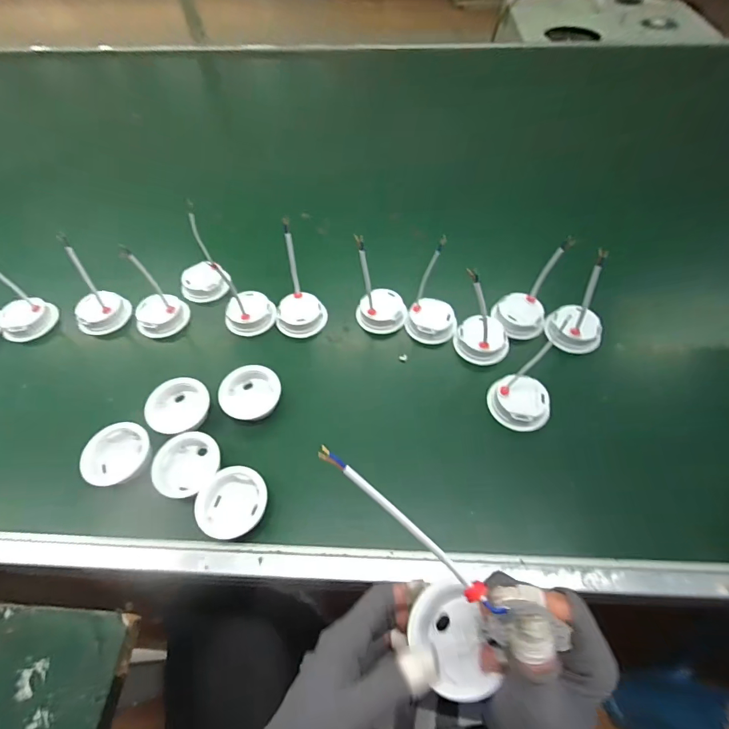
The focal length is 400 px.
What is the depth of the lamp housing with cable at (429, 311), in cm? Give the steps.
Edge pixels: (446, 239), (408, 335)
Physical size ≈ 13.5 cm
Size in the image = sqrt((446 - 408)^2 + (335 - 239)^2) = 103 px
Distance from the camera = focal length * physical size / size in the image = 400 * 13.5 / 103 = 52.4 cm
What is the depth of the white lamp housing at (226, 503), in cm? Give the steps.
Edge pixels: (231, 466), (231, 540)
Physical size ≈ 7.9 cm
Size in the image = 540 - 466 = 74 px
Distance from the camera = focal length * physical size / size in the image = 400 * 7.9 / 74 = 42.7 cm
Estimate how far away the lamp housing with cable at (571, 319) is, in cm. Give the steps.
Edge pixels: (599, 250), (595, 350)
Physical size ≈ 12.9 cm
Size in the image = sqrt((599 - 595)^2 + (350 - 250)^2) = 100 px
Distance from the camera = focal length * physical size / size in the image = 400 * 12.9 / 100 = 51.6 cm
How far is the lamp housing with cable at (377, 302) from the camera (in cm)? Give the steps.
Edge pixels: (362, 236), (363, 330)
Physical size ≈ 12.4 cm
Size in the image = sqrt((363 - 362)^2 + (330 - 236)^2) = 94 px
Distance from the camera = focal length * physical size / size in the image = 400 * 12.4 / 94 = 52.8 cm
